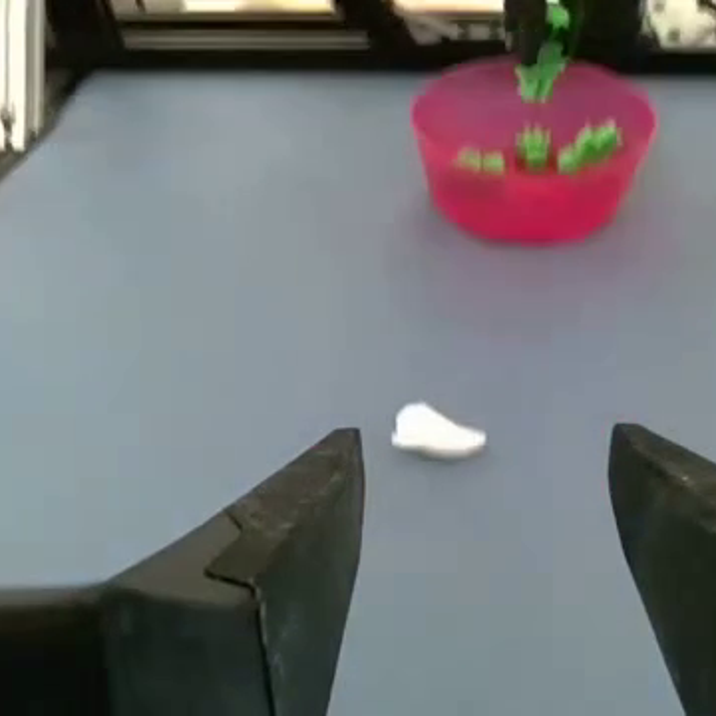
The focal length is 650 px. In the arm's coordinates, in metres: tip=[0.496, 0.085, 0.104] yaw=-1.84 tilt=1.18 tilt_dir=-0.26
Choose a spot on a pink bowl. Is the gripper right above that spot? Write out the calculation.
Pink bowl: at (530, 148)
Spot straight below the gripper: (472, 690)
Offset right in the image: about 0.046 m
Offset up in the image: about 0.262 m
Image right, in the arm's axes = (cos(yaw), sin(yaw)) = (cos(-1.84), sin(-1.84)) = (-0.266, -0.964)
Image up, in the arm's axes = (-sin(yaw), cos(yaw)) = (0.964, -0.266)
Move = offset right * image right + offset up * image up = 0.046 * (-0.266, -0.964) + 0.262 * (0.964, -0.266) = (0.240, -0.114) m
Goal = tip + move = (0.496, 0.085) + (0.240, -0.114) = (0.736, -0.029) m
Distance to move = sqrt(0.240^2 + (-0.114)^2) = 0.266 m
Lined up (within 0.02 m)? 0.266 >= 0.02, so no
